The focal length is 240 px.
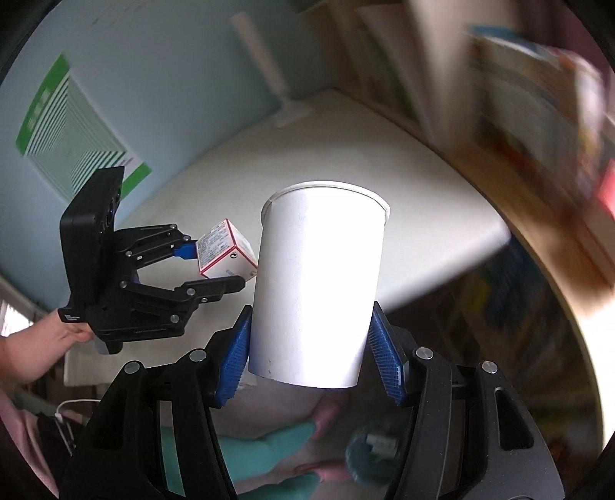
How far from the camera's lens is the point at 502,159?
0.806 ft

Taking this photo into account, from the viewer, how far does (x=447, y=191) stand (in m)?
0.246

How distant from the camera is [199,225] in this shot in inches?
16.68

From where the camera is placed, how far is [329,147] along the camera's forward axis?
1.312 feet

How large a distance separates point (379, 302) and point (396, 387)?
0.495 ft

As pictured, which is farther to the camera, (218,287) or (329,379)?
(218,287)

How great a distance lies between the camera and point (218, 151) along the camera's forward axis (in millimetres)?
653

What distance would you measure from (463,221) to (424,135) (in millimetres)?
188

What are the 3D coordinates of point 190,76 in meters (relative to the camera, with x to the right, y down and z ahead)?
(-0.374, -0.538, 0.513)

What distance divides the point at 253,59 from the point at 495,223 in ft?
2.462

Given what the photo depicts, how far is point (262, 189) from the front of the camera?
0.402 metres

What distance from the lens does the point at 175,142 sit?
25.93 inches

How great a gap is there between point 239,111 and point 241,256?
0.685 m

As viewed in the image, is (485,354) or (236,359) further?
(485,354)

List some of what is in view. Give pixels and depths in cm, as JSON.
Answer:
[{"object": "plain white paper cup", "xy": [318, 285], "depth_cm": 9.5}]

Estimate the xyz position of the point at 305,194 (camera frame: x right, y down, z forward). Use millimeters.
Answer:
(-2, -25, 103)

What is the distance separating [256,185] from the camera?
0.419m

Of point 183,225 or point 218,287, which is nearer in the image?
point 218,287
